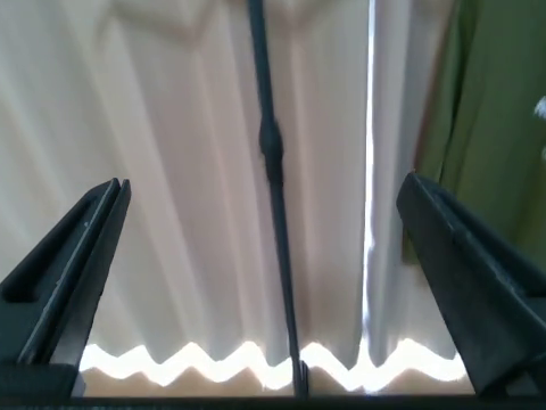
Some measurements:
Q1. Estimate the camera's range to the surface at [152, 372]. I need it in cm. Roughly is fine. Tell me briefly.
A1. Depth: 118 cm.

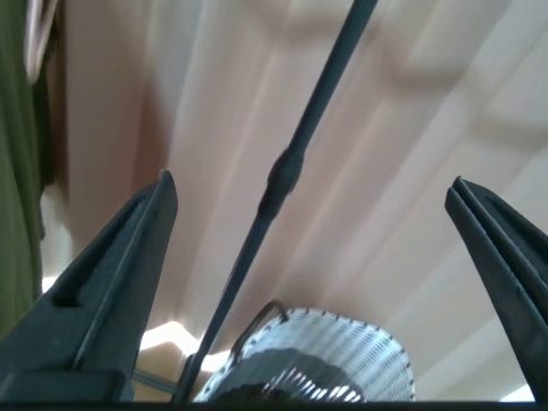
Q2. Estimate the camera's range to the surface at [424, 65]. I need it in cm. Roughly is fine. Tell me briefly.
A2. Depth: 53 cm.

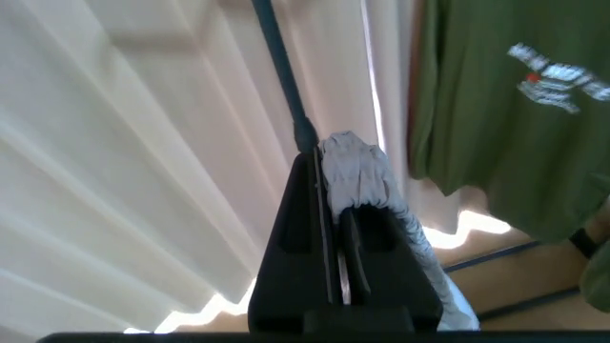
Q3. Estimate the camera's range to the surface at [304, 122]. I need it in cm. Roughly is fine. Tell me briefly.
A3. Depth: 43 cm.

